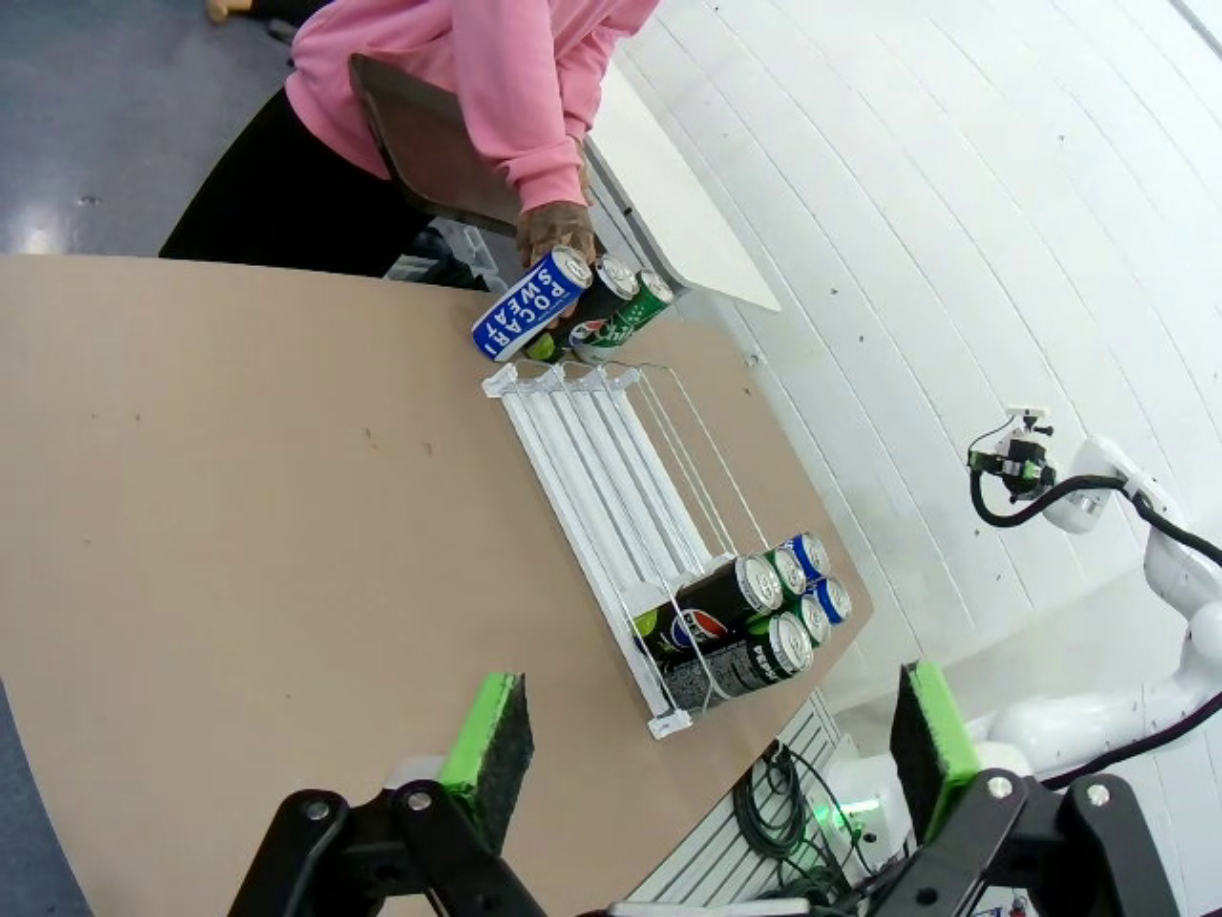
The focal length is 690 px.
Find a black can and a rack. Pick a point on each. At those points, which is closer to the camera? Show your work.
Black can: at (739, 591), depth ≈ 55.6 cm
Rack: at (625, 516), depth ≈ 72.2 cm
Comparison: 55.6 < 72.2
Answer: black can
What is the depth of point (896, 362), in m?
1.93
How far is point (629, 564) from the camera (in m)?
0.69
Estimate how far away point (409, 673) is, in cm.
45.5
